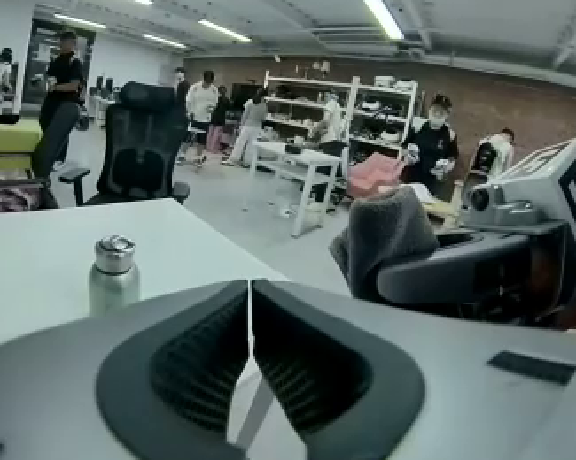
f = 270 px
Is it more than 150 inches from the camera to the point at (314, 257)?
no

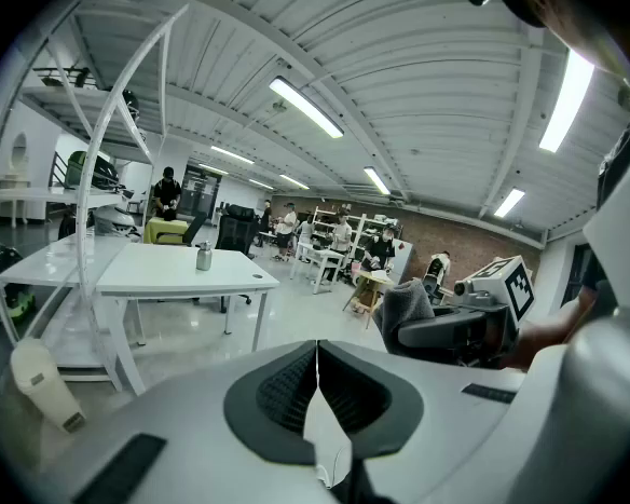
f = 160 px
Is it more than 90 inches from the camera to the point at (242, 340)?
no

